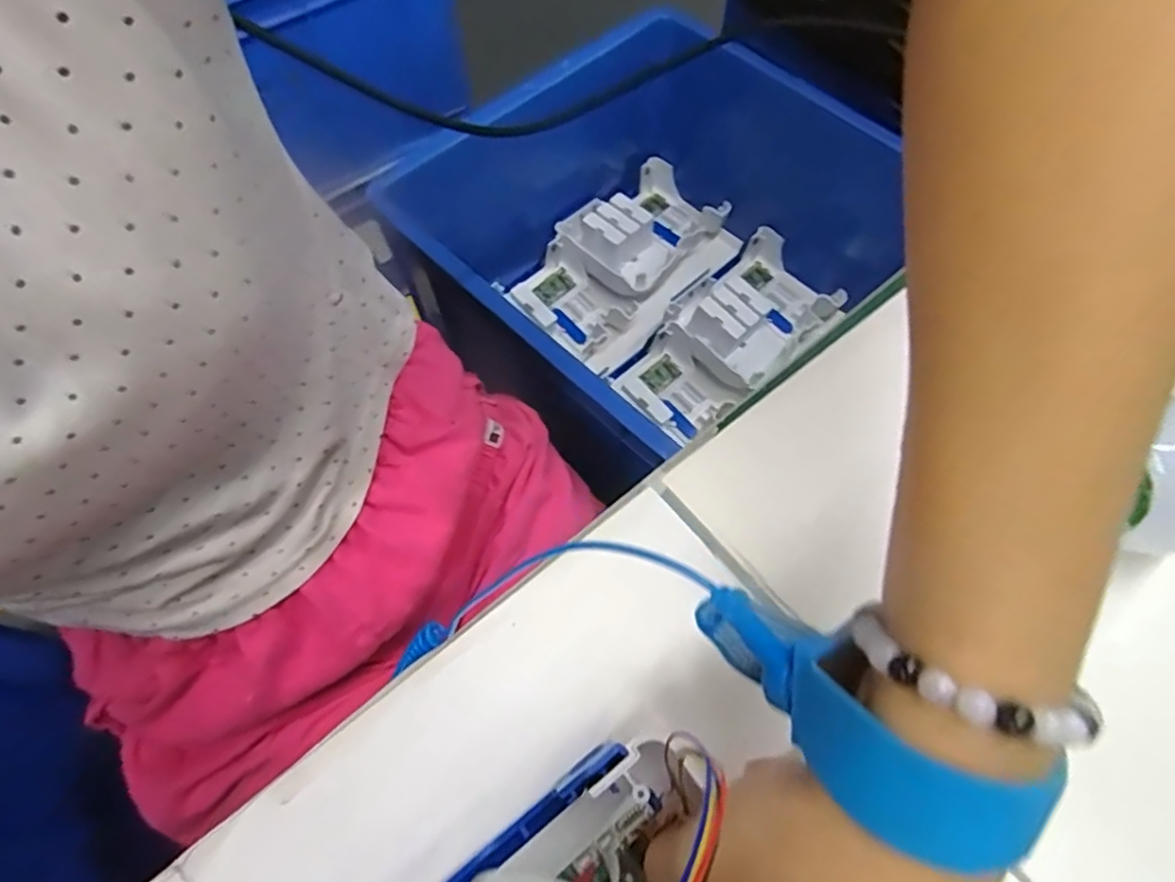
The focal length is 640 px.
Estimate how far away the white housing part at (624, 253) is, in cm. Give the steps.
Edges: (571, 354), (726, 201)
Physical size ≈ 27.1 cm
Size in pixels = √((726 - 571)² + (354 - 201)²) = 218 px
Depth = focal length × physical size / size in pixels = 640 × 27.1 / 218 = 79.6 cm
